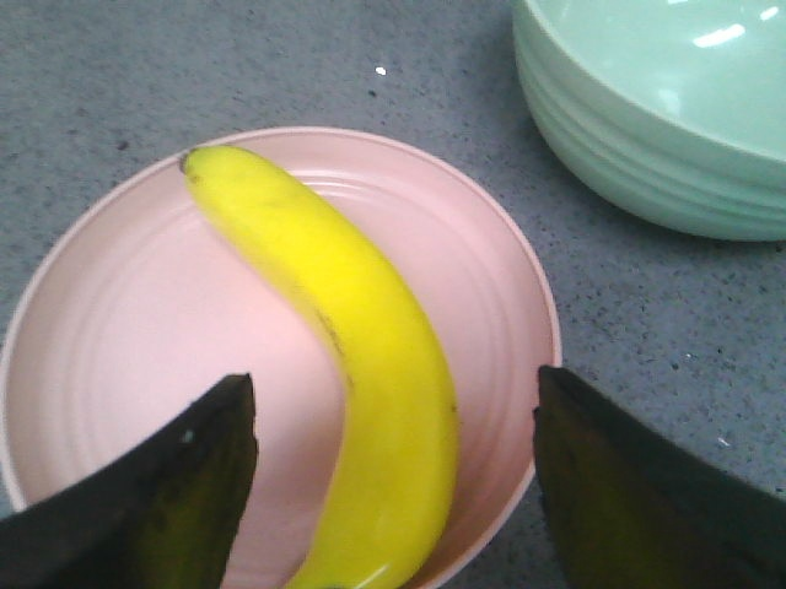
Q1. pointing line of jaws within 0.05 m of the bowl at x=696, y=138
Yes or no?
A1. No.

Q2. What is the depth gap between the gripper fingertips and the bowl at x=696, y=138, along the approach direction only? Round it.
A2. 0.09 m.

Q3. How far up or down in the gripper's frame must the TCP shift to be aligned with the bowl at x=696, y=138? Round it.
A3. Up by 0.04 m.

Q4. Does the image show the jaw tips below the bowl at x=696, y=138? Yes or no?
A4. Yes.

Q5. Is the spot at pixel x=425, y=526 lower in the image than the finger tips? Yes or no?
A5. Yes.

